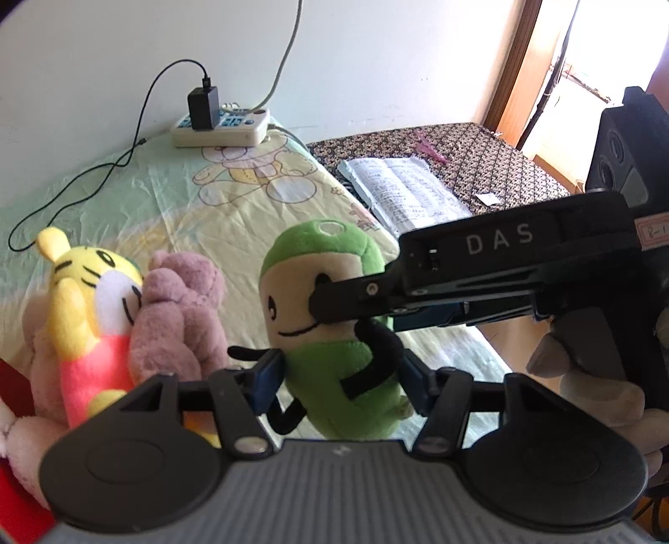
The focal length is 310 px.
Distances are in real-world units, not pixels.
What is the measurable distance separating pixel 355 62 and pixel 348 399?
64.9cm

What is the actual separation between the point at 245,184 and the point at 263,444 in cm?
39.3

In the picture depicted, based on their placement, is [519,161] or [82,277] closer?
[82,277]

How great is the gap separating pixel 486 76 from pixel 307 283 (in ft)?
3.090

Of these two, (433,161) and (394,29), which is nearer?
(394,29)

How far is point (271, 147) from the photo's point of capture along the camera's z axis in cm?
44.8

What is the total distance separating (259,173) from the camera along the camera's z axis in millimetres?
412

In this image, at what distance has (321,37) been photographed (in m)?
0.456

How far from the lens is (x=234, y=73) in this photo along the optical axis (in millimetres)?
438

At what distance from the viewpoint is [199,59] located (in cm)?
38.3

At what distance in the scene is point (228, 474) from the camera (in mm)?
51

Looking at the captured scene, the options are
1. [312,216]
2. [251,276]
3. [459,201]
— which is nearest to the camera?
[251,276]

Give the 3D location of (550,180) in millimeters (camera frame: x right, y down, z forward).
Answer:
(654, -329, 825)

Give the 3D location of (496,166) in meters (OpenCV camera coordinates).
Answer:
(0.427, -0.334, 0.787)

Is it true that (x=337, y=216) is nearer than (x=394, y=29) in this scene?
Yes

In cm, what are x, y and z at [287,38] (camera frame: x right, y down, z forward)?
(-10.5, -43.4, 43.0)

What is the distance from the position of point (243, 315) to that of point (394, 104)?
0.642 meters

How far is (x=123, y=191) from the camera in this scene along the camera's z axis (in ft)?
1.192

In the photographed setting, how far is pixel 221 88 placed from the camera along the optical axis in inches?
17.67

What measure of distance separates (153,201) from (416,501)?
1.453 feet

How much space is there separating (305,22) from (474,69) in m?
0.517

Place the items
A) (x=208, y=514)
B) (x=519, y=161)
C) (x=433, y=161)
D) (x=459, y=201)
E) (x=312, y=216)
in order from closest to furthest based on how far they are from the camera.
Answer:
1. (x=208, y=514)
2. (x=312, y=216)
3. (x=459, y=201)
4. (x=433, y=161)
5. (x=519, y=161)

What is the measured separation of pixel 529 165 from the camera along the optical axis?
0.849 meters
